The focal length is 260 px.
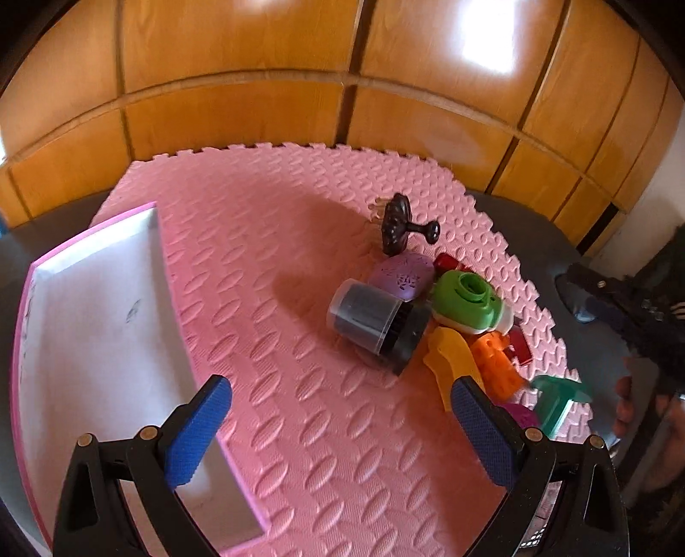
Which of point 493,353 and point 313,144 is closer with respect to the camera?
point 493,353

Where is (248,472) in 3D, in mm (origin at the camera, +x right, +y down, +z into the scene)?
(-57, 108, 131)

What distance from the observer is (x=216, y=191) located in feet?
0.907

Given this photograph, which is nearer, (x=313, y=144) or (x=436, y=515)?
(x=436, y=515)

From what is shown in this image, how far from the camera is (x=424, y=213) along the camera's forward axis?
325 mm

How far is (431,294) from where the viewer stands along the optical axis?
22.0 cm

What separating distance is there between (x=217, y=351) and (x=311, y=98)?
384mm

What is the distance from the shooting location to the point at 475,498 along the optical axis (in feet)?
0.450

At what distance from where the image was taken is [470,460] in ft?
0.512

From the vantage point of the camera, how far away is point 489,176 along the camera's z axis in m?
0.498

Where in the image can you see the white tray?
(94, 308)

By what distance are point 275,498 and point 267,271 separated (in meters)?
0.179

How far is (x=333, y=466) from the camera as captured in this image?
0.144 meters

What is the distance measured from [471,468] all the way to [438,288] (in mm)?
153

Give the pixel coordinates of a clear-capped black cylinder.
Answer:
[371,321]

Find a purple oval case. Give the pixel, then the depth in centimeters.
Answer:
(402, 274), 21.3 centimeters

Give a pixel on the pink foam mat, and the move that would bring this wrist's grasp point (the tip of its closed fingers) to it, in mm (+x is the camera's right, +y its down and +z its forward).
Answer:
(299, 266), offset (-37, -63, 103)

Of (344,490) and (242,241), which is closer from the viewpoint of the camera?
(344,490)

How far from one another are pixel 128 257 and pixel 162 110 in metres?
0.273

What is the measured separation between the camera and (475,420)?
81 mm

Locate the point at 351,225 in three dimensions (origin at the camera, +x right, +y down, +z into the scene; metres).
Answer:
(0.012, -0.079, 0.279)
